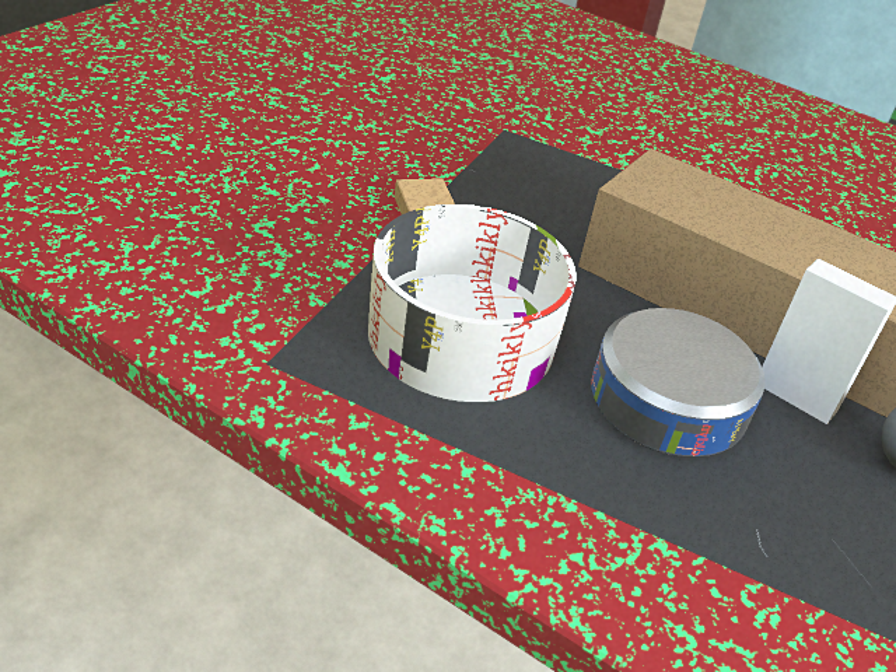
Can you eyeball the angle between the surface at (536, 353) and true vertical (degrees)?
2
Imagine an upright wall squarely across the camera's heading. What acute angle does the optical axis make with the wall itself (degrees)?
51
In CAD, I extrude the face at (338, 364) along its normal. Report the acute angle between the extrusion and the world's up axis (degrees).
0
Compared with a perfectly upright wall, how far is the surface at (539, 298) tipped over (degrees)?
2
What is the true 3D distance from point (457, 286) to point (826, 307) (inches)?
7.9
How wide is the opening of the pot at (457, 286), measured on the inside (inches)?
3.9
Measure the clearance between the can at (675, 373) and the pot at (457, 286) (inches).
0.9
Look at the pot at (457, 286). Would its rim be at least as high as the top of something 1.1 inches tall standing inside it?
Yes
